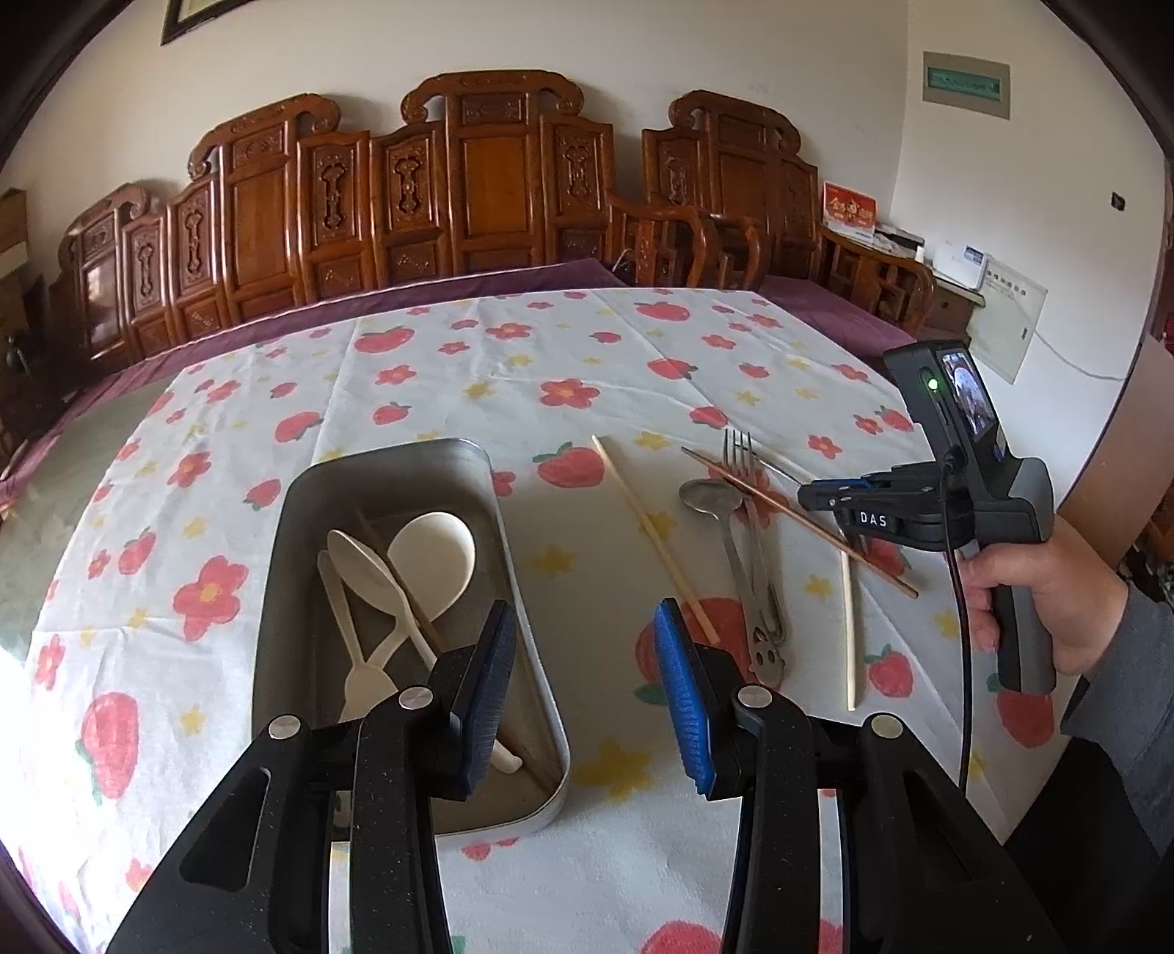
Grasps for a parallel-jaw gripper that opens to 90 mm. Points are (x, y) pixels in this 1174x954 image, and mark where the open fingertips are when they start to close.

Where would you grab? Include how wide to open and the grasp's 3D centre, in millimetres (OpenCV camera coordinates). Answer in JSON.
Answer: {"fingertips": [[517, 791], [564, 846]], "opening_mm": 28, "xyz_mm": [-17, 119, 137]}

